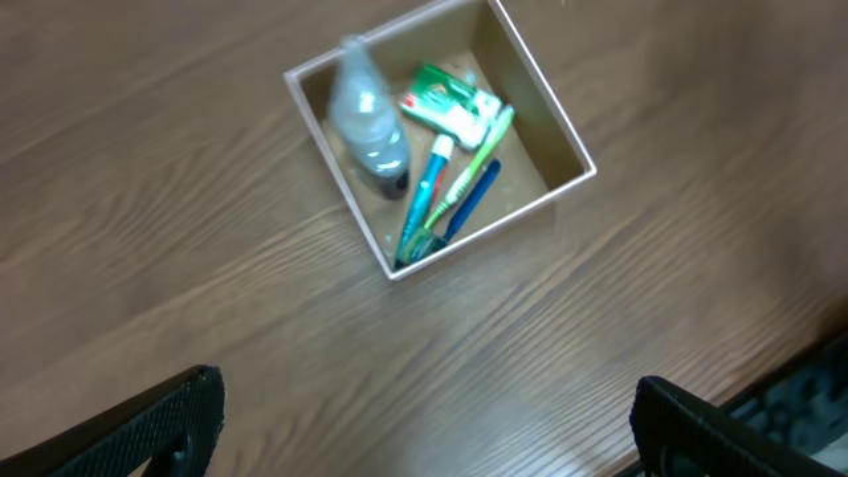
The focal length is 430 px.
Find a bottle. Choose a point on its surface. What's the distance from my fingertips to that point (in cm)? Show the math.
Where the fingertips would meet: at (421, 392), depth ≈ 9.5 cm
Bottle: at (366, 123), depth ≈ 30.8 cm
Ahead = object depth - fingertip depth = 30.8 - 9.5 = 21.3 cm
Right of the fingertips ≈ -4.1 cm
Down from the fingertips ≈ -11.7 cm
Distance = √(ahead² + right² + down²) = √(21.3² + (-4.1)² + (-11.7)²) = 24.6 cm
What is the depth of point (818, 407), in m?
0.400
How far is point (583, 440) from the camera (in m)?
0.419
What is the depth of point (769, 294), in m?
0.441
